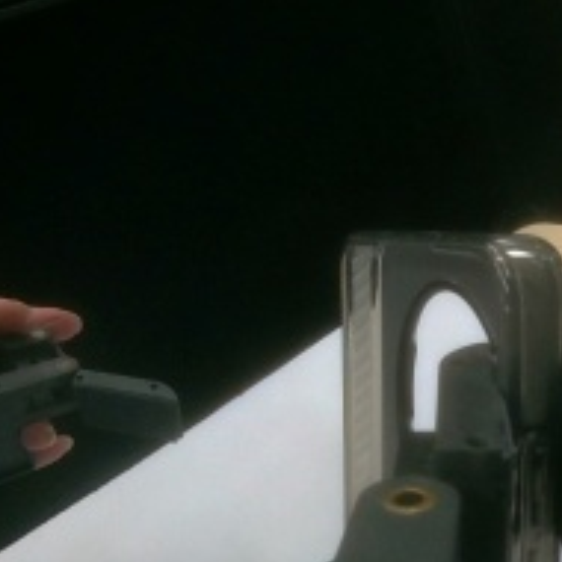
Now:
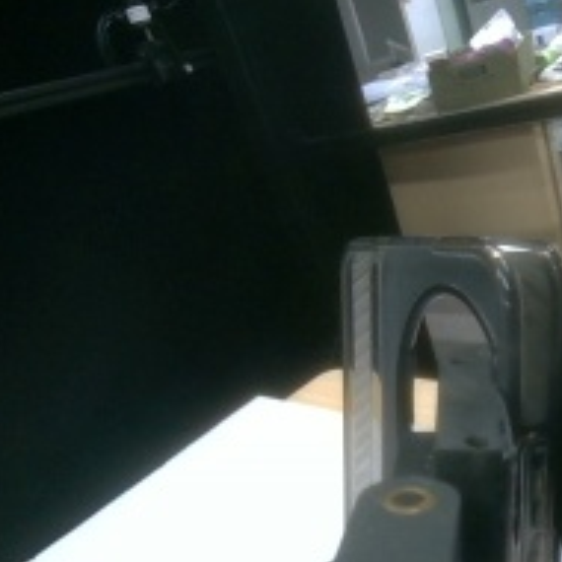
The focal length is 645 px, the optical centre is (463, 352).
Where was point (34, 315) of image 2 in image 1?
[221, 173]
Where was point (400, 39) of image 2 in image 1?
out of view
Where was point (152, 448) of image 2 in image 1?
[326, 312]
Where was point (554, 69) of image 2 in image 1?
out of view
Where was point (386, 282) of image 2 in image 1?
moved
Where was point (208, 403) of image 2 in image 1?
hidden
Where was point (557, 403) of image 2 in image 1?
on the gripper
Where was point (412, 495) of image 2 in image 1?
on the gripper
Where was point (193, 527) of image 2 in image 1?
hidden
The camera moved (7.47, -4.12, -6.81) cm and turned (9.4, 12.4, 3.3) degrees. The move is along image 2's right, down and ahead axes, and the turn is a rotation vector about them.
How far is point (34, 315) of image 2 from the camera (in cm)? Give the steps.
In image 1: (221, 173)
Lens distortion: small
Without the rotation = (221, 173) rotated by (-9.4, -12.4, -3.3) degrees = (48, 289)
Shift in y = 289 - 315 = -26 px
Pixels from centre = 289 - 352 = -63 px
Depth = (focal length * move down - pixels from centre * move ahead) / shift = (645 * (-4.12) - (-63) * (-6.81)) / (-26) = (-2657.4 - 429.03) / (-26) = -3086.43 / (-26) = 118.7 cm
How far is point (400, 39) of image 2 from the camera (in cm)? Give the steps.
In image 1: out of view, so can't triangulate
Depth: about 334.6 cm
